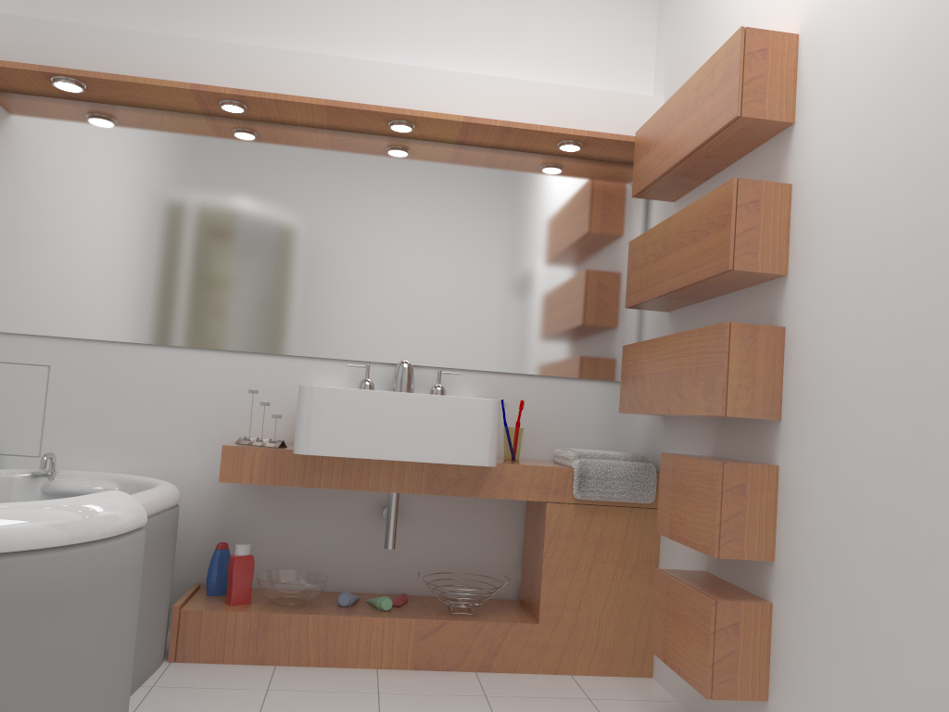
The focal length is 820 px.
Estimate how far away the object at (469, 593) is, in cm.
294.7
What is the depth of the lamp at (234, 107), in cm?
298.9
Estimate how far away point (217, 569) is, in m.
2.895
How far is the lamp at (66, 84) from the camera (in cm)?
288.7
